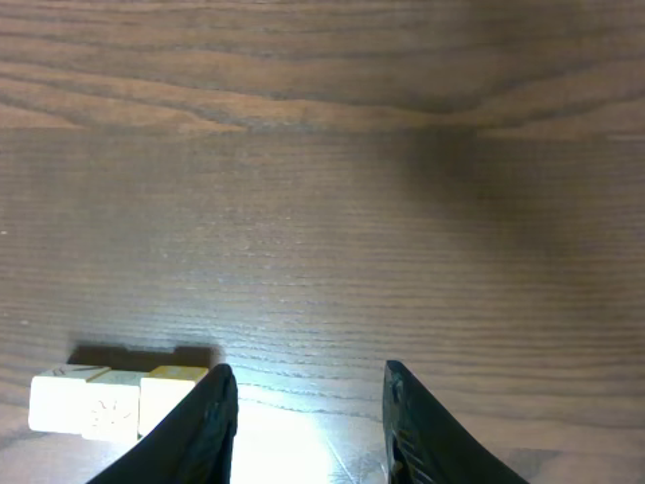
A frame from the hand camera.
Prompt: What's the distance from my viewpoint to pixel (x=339, y=405) (inches)? Tell me briefly.
Response: The camera is separated from pixel (x=339, y=405) by 10.1 inches.

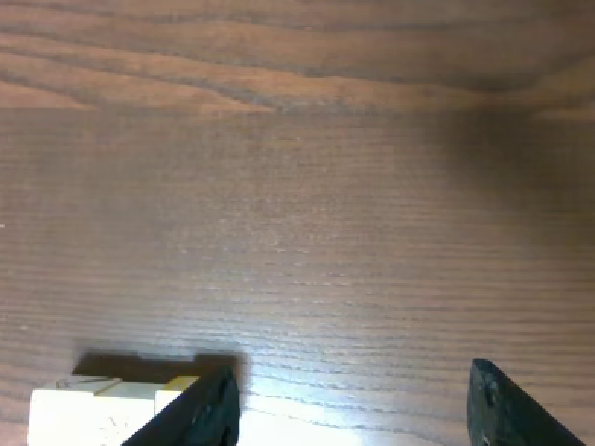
Prompt: What's the distance from my viewpoint to pixel (x=320, y=215) (inches)? Tell me briefly.
Response: The camera is separated from pixel (x=320, y=215) by 10.4 inches.

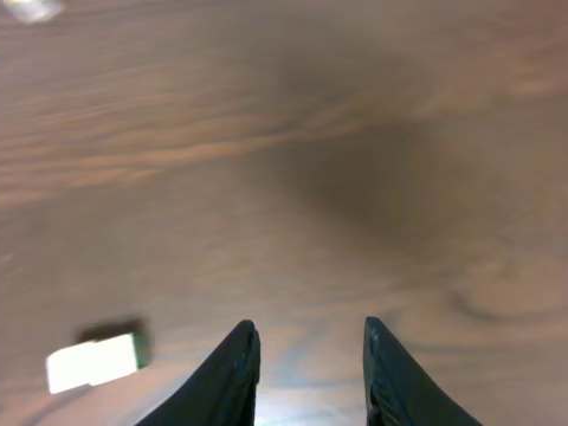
Prompt: What's the distance from my viewpoint to pixel (x=563, y=336) (inches)? Tell me briefly.
Response: The camera is separated from pixel (x=563, y=336) by 13.0 inches.

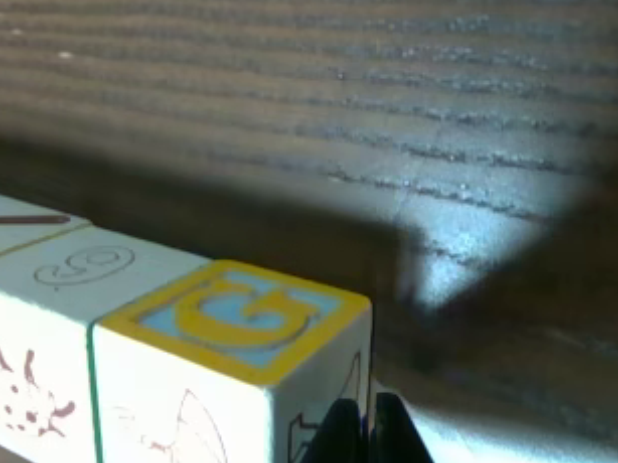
Prompt: What's the distance from my viewpoint to pixel (x=596, y=81) (inches)? Tell me briefly.
Response: The camera is separated from pixel (x=596, y=81) by 3.0 inches.

